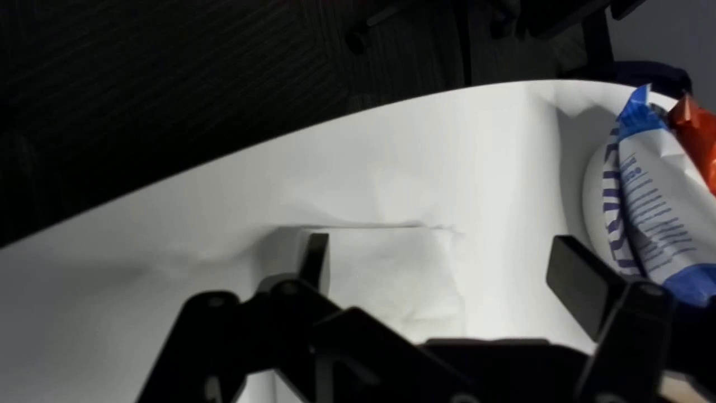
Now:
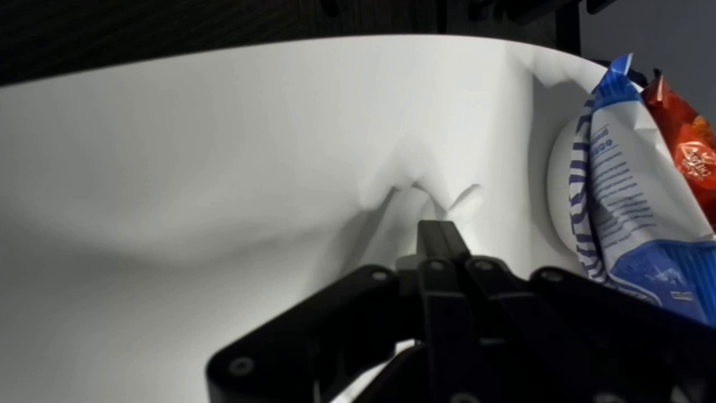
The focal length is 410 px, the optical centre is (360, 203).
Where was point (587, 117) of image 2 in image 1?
[614, 146]
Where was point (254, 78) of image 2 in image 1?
[301, 158]
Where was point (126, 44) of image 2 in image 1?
[174, 105]
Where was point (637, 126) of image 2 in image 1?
[664, 153]
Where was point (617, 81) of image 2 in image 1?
[638, 111]
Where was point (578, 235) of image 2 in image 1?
[620, 260]
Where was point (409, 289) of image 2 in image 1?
on the gripper
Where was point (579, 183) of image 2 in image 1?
[614, 211]
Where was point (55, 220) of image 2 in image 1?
[155, 301]
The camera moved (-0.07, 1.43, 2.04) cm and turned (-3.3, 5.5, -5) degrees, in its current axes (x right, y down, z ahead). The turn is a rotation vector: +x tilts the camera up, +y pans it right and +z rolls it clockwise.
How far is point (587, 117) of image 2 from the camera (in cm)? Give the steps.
Same point in image 1: (614, 146)
Lens distortion: small
With the camera's turn undone = (614, 146) rotated by (3.3, -5.5, 5) degrees = (569, 145)
Shift in y = 145 - 117 = 28 px
Pixels from centre = 145 - 203 = -58 px
Depth = (focal length * move down - pixels from centre * move ahead) / shift = (410 * 1.43 - (-58) * 2.04) / 28 = (586.3 - (-118.32)) / 28 = 704.62 / 28 = 25.2 cm
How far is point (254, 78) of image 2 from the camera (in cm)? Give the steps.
Same point in image 1: (301, 158)
Lens distortion: small
With the camera's turn undone = (301, 158) rotated by (3.3, -5.5, 5) degrees = (265, 126)
Shift in y = 126 - 78 = 48 px
Pixels from centre = 126 - 203 = -77 px
Depth = (focal length * move down - pixels from centre * move ahead) / shift = (410 * 1.43 - (-77) * 2.04) / 48 = (586.3 - (-157.08)) / 48 = 743.38 / 48 = 15.5 cm
